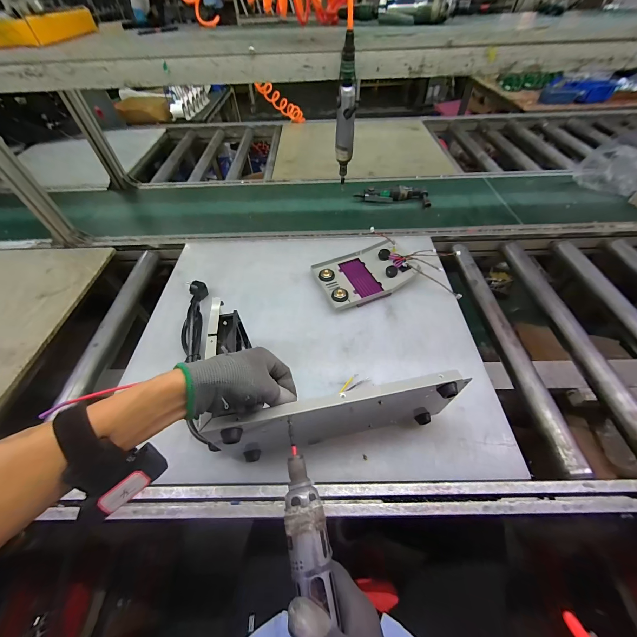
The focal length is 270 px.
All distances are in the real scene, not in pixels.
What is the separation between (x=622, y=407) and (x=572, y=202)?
2.265 feet

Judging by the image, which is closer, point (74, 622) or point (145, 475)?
point (145, 475)

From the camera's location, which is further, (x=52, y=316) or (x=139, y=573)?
(x=139, y=573)

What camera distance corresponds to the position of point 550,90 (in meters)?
1.420

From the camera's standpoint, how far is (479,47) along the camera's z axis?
50.1 centimetres

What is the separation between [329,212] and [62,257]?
2.598 feet

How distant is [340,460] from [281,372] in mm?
193

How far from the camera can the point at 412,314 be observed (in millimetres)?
601

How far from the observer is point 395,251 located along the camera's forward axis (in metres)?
0.675

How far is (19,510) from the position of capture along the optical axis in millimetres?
192

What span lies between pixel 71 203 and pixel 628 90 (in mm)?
2730

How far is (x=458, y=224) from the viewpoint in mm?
818

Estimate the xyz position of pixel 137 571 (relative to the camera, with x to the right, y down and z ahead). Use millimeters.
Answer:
(-499, 697, 747)

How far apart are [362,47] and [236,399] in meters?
0.641

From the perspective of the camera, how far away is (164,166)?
1.131m

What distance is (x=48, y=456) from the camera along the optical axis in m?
0.201

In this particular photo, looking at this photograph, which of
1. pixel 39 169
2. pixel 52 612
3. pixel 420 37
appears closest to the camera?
pixel 420 37

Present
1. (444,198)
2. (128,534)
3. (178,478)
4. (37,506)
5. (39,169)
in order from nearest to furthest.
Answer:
(37,506) → (178,478) → (128,534) → (444,198) → (39,169)

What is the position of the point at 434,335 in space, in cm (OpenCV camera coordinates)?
(24.3, 3.6, 56.6)

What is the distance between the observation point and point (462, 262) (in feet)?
2.403

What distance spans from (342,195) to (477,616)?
1077 millimetres

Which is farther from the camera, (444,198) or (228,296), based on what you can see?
(444,198)

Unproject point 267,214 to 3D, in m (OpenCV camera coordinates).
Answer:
(-0.164, -0.335, 0.870)
